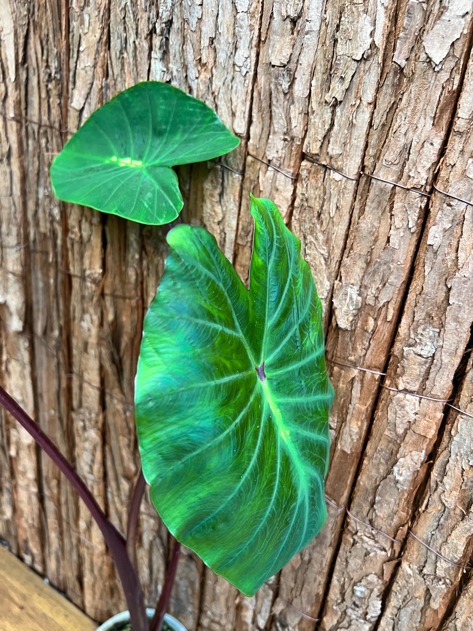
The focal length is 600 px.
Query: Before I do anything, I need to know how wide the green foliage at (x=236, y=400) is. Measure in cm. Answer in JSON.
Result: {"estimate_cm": 13.2}
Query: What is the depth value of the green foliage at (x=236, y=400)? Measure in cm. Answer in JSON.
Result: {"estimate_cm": 40.8}
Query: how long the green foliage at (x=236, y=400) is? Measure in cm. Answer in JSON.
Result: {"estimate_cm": 27.0}
